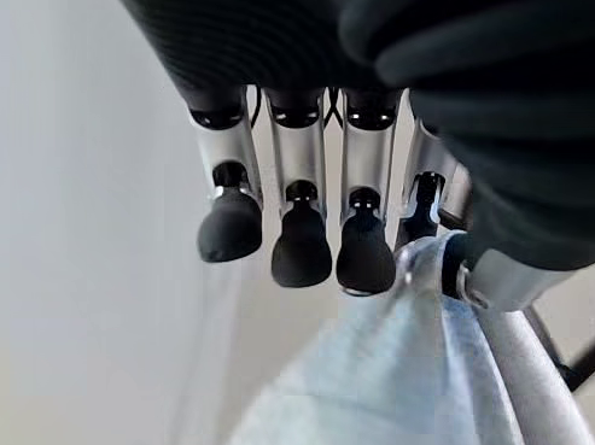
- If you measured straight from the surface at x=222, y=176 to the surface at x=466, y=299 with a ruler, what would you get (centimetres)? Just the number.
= 9.1
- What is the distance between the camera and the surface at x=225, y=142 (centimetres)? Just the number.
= 12.4
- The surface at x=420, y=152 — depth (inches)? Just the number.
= 5.3
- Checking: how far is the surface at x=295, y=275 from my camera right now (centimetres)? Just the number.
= 13.6
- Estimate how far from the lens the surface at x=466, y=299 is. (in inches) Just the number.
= 4.7
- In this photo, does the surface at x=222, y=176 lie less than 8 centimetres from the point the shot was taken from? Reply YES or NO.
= NO.
